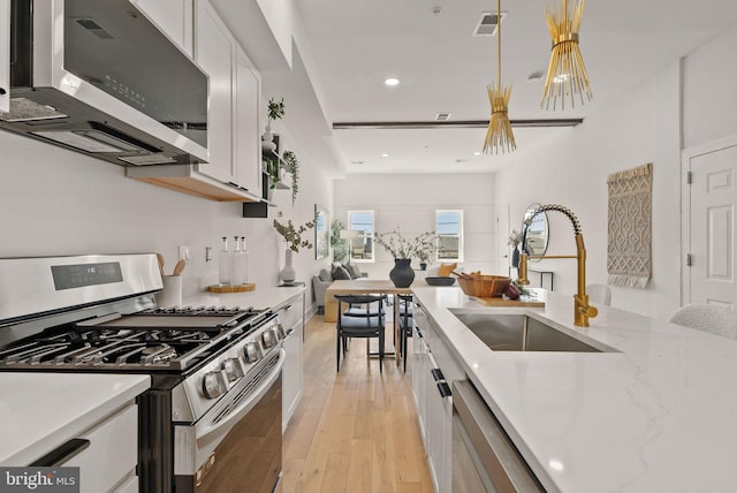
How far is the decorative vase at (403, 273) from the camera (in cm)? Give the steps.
Edge pixels: (402, 258), (402, 288)
True size: about 28.1 cm
Size in pixels = 288 - 258 = 30 px
Focal length: about 390 px
Distance from the camera = focal length * true size / size in pixels = 390 * 28.1 / 30 = 365.3 cm
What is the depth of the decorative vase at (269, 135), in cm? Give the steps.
Edge pixels: (266, 125), (273, 151)
True size: about 19.2 cm
Size in pixels = sqrt((273 - 266)^2 + (151 - 125)^2) = 27 px
Distance from the camera = focal length * true size / size in pixels = 390 * 19.2 / 27 = 277.3 cm
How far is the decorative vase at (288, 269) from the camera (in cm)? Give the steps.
Edge pixels: (287, 248), (287, 285)
True size: about 34.7 cm
Size in pixels = 285 - 248 = 37 px
Distance from the camera = focal length * true size / size in pixels = 390 * 34.7 / 37 = 365.8 cm
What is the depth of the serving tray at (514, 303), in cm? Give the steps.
Edge pixels: (478, 302), (545, 303)
True size: about 30.8 cm
Size in pixels = sqrt((545 - 478)^2 + (303 - 302)^2) = 67 px
Distance from the camera = focal length * true size / size in pixels = 390 * 30.8 / 67 = 179.3 cm
